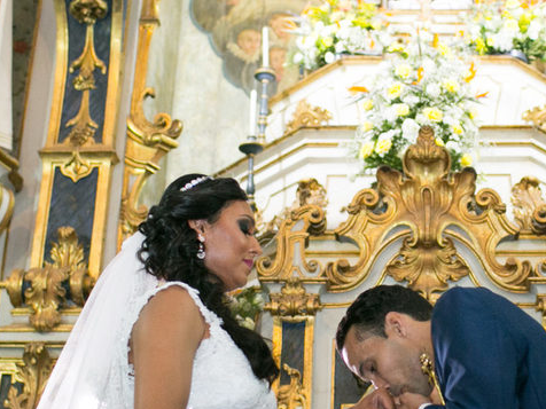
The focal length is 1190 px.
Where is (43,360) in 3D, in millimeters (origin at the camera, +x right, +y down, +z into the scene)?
(-1145, 786, 6150)

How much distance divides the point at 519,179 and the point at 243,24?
2.92 m

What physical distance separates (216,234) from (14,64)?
4824 millimetres

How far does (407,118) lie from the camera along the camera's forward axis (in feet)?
21.1

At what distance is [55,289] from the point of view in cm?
632

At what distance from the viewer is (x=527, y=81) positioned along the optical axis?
7.76 m

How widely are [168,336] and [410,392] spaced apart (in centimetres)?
67

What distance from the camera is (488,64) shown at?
305 inches

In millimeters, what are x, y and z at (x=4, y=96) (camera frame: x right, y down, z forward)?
(-1533, -617, 7119)

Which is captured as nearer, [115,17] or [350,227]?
[350,227]

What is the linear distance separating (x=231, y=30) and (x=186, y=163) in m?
1.23

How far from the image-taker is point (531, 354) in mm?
2775

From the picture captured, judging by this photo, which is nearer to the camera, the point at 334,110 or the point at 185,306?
the point at 185,306

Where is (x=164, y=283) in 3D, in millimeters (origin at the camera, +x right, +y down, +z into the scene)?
(-274, 203, 3093)

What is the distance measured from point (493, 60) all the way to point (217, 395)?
5256 millimetres

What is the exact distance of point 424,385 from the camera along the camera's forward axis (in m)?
3.18

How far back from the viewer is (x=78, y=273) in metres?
6.41

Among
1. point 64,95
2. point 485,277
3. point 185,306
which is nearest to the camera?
point 185,306

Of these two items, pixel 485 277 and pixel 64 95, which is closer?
pixel 485 277

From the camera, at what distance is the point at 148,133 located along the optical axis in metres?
7.04

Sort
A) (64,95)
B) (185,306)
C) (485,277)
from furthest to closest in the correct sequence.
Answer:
(64,95) → (485,277) → (185,306)

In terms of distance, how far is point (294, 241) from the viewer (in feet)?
19.8

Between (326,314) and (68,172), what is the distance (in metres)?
1.76
